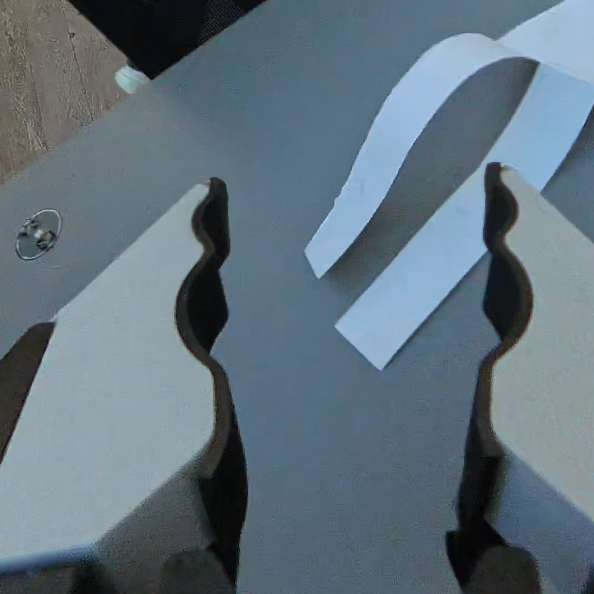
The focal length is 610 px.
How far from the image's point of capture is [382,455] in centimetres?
25.0

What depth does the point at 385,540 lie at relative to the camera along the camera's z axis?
23.8cm

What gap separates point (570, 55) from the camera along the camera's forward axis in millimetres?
260

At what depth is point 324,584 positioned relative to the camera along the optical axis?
24.4 centimetres

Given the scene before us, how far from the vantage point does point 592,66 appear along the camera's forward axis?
25.3 cm

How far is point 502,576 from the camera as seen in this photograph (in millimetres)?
60

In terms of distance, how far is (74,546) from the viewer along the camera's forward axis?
6.8 centimetres
